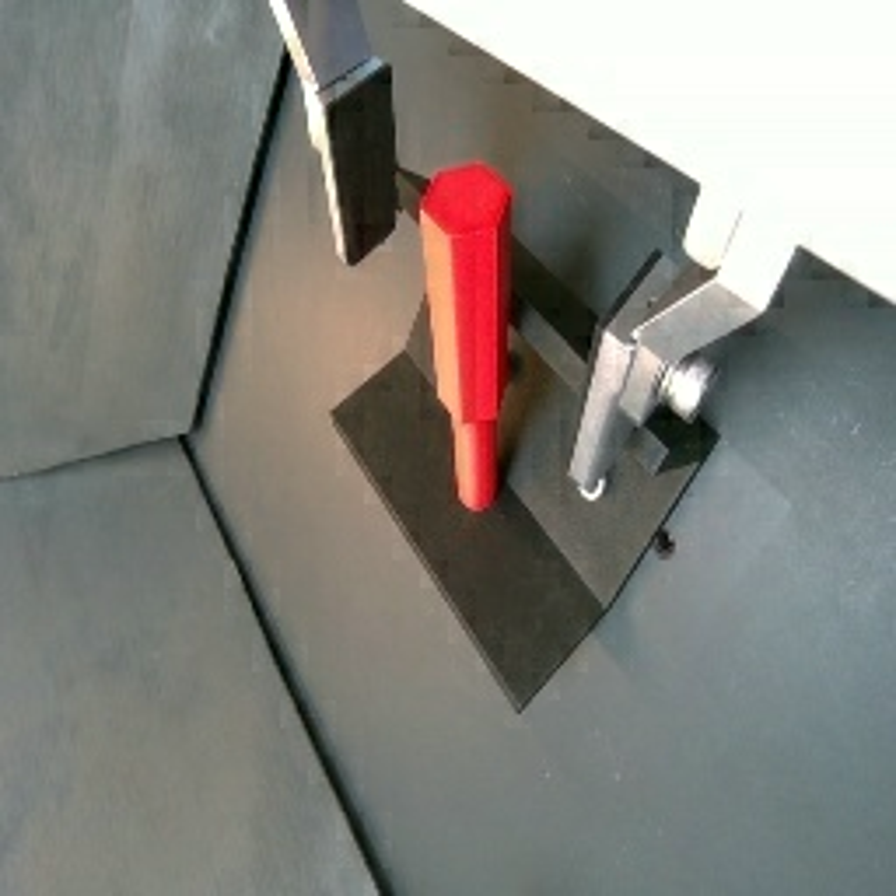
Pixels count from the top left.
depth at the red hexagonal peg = 5.1 inches
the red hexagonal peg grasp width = 0.8 inches
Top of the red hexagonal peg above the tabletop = 3.4 inches
